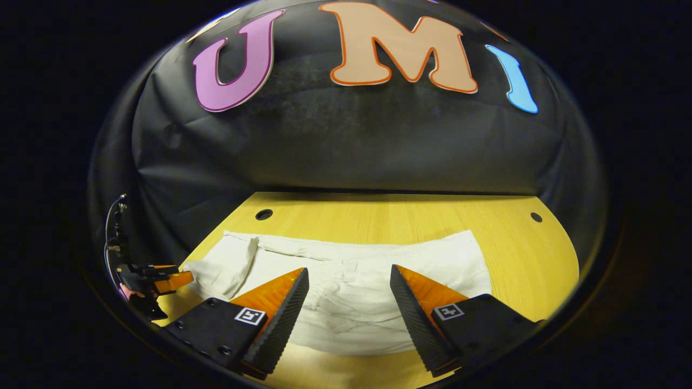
<question>Report the depth value at the point at (289,151).
(A) 416 mm
(B) 239 mm</question>
<answer>(A)</answer>
<question>Distance of the point at (472,201) from the lens?
(A) 448 mm
(B) 285 mm
(C) 703 mm
(D) 1105 mm</question>
<answer>(A)</answer>
<question>Estimate how far from the lens the point at (395,233) is.
(A) 239 mm
(B) 662 mm
(C) 398 mm</question>
<answer>(C)</answer>
<question>What's the as-the-crow-flies distance from the point at (333,235) to the point at (314,268)?
(A) 228 mm
(B) 124 mm</question>
<answer>(B)</answer>
<question>How far is the point at (472,201) located from the point at (289,151)?
(A) 188 mm
(B) 565 mm
(C) 326 mm</question>
<answer>(B)</answer>
